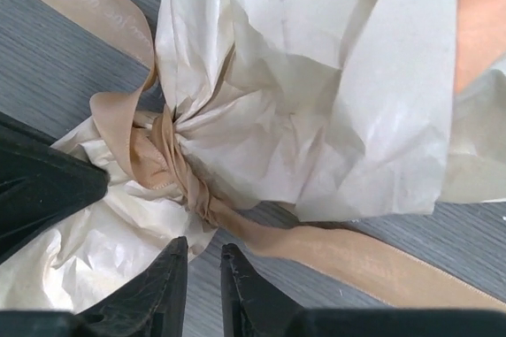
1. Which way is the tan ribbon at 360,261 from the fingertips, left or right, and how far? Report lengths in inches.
Roughly 3.0 inches to the right.
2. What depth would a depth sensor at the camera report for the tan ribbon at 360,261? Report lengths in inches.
Around 7.2 inches.
